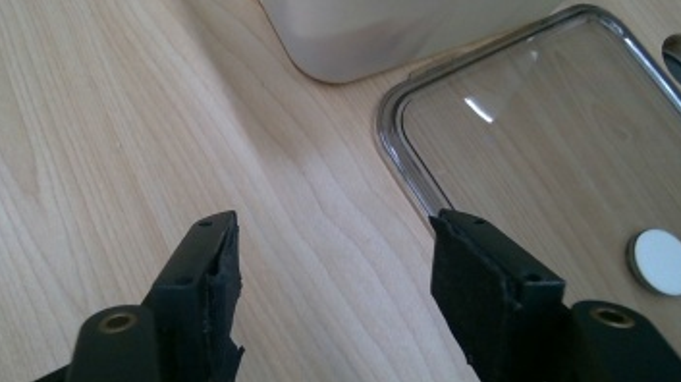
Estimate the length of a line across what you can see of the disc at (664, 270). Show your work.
True size ≈ 3.6 cm
Edge pixels: (644, 230), (676, 295)
Size in pixels = √((676 − 644)² + (295 − 230)²) = 72 px
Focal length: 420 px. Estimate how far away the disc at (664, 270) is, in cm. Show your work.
Distance from the camera = focal length × true size ÷ size in pixels = 420 × 3.6 ÷ 72 = 21.0 cm
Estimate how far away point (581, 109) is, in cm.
24.8
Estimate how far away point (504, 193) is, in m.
0.219
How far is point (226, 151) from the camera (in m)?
0.194
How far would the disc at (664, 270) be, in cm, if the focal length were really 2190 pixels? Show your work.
Distance from the camera = focal length × true size ÷ size in pixels = 2190 × 3.6 ÷ 72 = 109.5 cm
